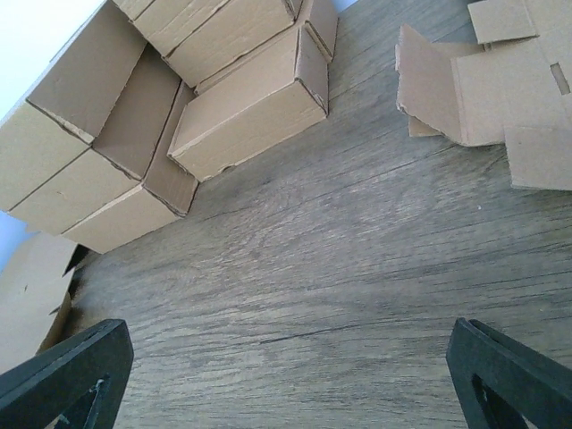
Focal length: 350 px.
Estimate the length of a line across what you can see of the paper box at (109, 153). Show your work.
Actual size ≈ 26.3 cm
Edges: (45, 231), (175, 75)
Size in pixels = √((175 − 45)² + (231 − 75)²) = 203 px
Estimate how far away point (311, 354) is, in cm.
21.9
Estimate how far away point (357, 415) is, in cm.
18.4
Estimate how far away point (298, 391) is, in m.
0.211
